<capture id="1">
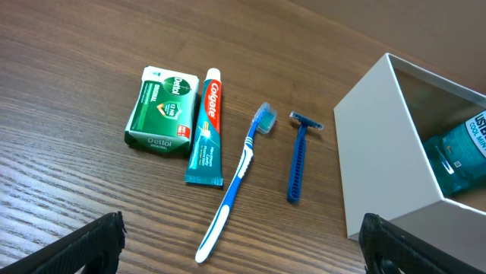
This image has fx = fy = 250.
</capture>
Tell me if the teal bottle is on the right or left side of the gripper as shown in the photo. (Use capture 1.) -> right
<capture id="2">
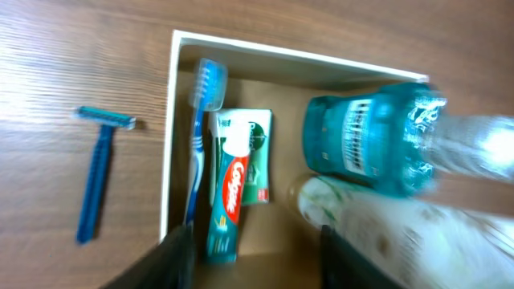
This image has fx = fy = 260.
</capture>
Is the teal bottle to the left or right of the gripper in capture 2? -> right
